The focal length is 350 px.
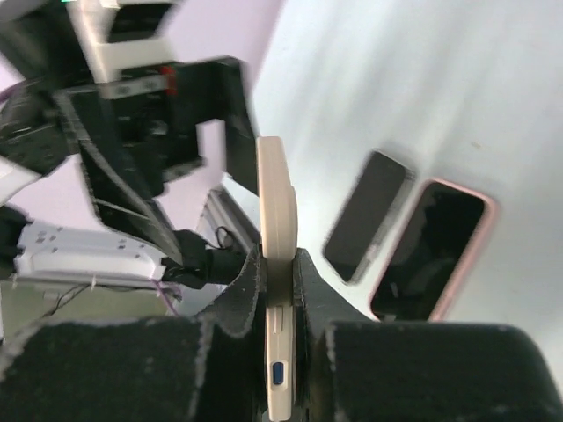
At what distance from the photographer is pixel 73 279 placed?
827 millimetres

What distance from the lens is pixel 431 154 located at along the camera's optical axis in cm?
33.7

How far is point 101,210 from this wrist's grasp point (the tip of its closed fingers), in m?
0.17

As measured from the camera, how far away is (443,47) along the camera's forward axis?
350mm

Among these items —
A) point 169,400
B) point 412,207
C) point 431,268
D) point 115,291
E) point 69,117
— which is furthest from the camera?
point 115,291

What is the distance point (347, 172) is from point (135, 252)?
0.34 metres

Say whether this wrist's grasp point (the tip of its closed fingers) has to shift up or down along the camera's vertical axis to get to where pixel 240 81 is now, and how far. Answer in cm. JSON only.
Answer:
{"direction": "up", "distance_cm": 12.5}

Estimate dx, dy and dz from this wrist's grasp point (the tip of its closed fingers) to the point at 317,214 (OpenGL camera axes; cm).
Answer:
(4.5, 1.4, -33.1)

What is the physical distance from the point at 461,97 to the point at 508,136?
0.217ft

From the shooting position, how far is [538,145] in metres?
0.26

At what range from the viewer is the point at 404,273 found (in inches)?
12.82

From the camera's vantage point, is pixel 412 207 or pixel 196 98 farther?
pixel 412 207

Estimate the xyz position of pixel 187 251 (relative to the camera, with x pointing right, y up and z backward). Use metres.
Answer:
(-0.160, -0.062, -0.565)

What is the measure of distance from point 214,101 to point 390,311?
9.93 inches

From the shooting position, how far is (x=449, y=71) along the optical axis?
1.109ft

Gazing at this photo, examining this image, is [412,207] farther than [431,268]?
Yes

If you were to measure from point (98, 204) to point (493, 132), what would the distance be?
31.9 cm

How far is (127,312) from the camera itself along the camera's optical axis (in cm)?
95.6

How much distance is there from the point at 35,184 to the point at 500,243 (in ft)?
2.80

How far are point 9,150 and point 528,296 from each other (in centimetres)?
44.0

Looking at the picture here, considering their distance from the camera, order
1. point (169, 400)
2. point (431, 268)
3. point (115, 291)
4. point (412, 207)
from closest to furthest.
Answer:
1. point (169, 400)
2. point (431, 268)
3. point (412, 207)
4. point (115, 291)

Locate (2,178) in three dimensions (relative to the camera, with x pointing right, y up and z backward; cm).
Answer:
(-27.4, 3.4, -32.9)

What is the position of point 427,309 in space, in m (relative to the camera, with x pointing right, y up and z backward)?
(0.123, -0.084, -0.296)

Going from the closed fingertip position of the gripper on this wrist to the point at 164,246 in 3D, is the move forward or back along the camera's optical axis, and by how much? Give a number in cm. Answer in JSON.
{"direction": "forward", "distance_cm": 8.4}

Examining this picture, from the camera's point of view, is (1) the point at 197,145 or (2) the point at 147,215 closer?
(2) the point at 147,215

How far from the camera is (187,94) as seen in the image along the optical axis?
0.27 m

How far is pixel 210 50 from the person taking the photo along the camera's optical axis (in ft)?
2.46
